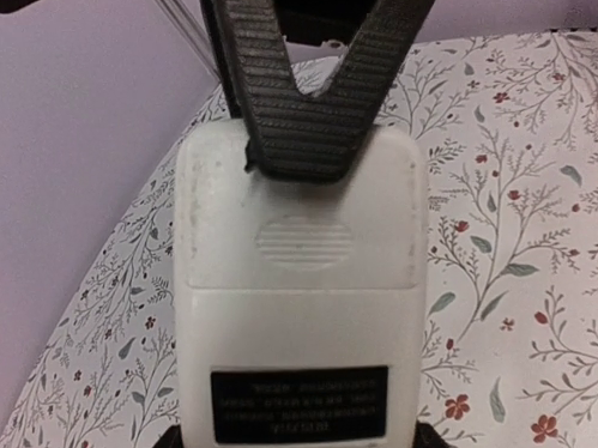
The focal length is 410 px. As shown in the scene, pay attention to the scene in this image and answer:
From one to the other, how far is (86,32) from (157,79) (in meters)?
0.169

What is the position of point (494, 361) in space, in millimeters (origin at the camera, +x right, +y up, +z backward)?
(137, -95, -252)

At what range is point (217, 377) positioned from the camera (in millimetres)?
77

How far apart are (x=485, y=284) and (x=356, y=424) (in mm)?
252

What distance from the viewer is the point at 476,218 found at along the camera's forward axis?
330mm

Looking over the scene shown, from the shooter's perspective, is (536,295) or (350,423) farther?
(536,295)

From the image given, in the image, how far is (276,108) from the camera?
2.67 inches

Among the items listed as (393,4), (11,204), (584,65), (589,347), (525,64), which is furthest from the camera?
(11,204)

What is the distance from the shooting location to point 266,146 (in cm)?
6.8

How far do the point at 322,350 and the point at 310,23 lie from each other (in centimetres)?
9.4

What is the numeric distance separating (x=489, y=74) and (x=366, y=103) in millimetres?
454

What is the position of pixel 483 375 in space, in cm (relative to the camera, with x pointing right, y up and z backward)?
(12.8, -10.4, -25.0)

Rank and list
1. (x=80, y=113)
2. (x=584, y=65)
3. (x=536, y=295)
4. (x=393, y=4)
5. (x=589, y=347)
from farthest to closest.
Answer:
1. (x=80, y=113)
2. (x=584, y=65)
3. (x=536, y=295)
4. (x=589, y=347)
5. (x=393, y=4)

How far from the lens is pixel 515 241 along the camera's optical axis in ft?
0.980

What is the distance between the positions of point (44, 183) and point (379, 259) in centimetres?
63.9

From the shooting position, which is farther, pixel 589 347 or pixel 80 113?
pixel 80 113

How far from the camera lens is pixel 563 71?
15.01 inches

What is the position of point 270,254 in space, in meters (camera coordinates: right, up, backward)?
(-0.005, -0.006, -0.078)

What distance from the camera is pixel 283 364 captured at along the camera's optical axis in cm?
7.7

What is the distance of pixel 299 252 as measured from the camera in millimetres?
78

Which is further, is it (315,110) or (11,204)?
(11,204)

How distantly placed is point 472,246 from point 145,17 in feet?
2.323

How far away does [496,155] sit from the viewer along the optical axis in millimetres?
360
